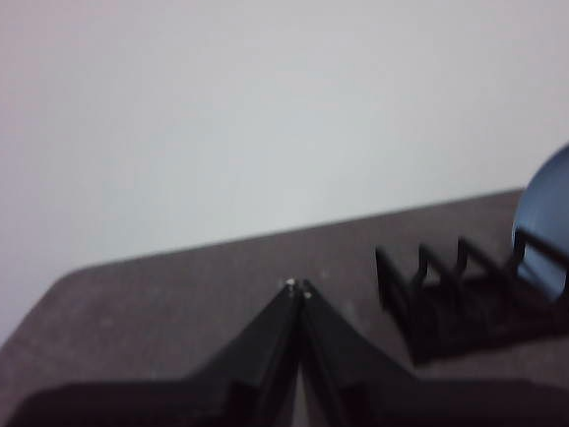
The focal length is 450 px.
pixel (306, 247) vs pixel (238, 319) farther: pixel (306, 247)
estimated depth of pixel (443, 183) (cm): 84
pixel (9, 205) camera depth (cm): 78
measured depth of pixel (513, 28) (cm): 75
